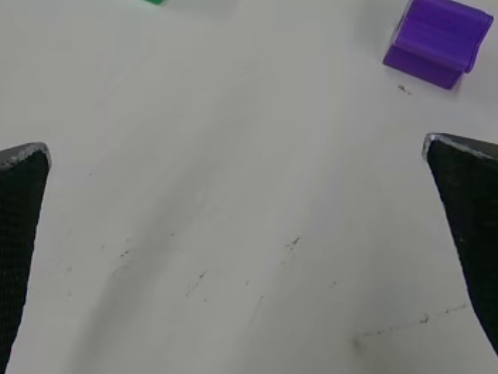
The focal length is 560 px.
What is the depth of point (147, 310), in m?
0.176
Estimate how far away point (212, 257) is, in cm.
18.6
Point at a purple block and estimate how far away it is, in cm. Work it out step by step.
Pixel: (442, 31)
Endpoints: (399, 23), (476, 55)
Span in pixels = √((476 − 399)² + (55 − 23)²) = 83 px
Real span ≈ 3.2 cm
Distance = focal length × real span / span in pixels = 560 × 3.2 / 83 = 21.6 cm
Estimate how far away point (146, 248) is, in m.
0.187
